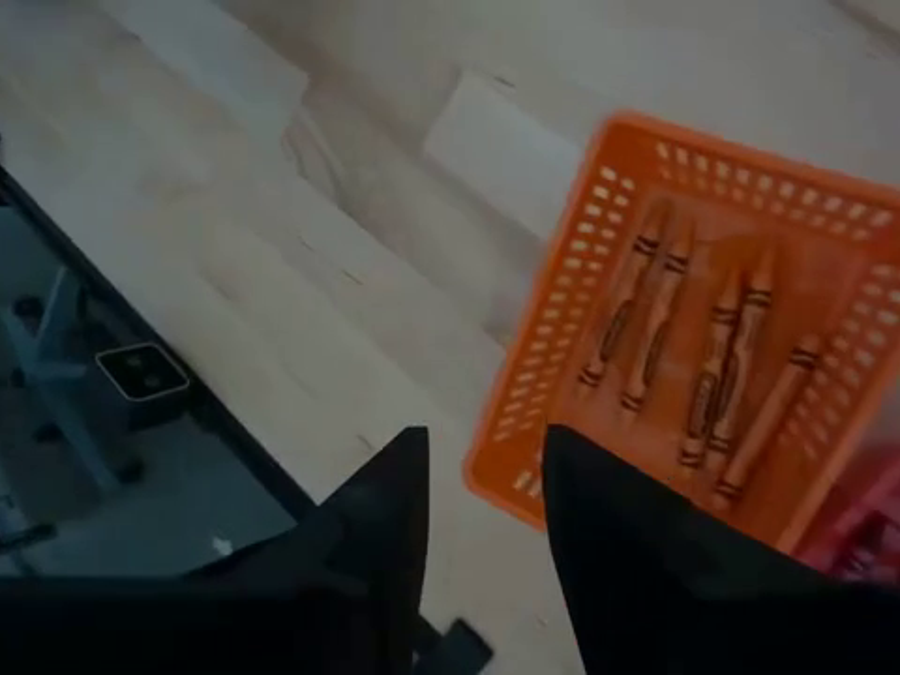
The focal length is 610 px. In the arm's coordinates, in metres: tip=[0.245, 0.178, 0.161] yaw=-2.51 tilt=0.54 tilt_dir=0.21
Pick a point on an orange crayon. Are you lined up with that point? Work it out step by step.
Orange crayon: pixel (645, 359)
Spot straight below the gripper: (650, 332)
Gap right in the picture ≈ -0.001 m
Gap up in the picture ≈ -0.012 m
Picture right, in the arm's axes = (cos(yaw), sin(yaw)) = (cos(-2.51), sin(-2.51)) = (-0.807, -0.590)
Picture up, in the arm's axes = (-sin(yaw), cos(yaw)) = (0.590, -0.807)
Move = gap right × picture right + gap up × picture up = -0.001 × (-0.807, -0.590) + (-0.012) × (0.590, -0.807) = (-0.006, 0.010) m
New position = tip + move = (0.245, 0.178) + (-0.006, 0.010) = (0.239, 0.188) m
Distance to move = √((-0.006)² + 0.010²) = 0.012 m
Lined up (within 0.02 m)? 0.012 < 0.02, so yes
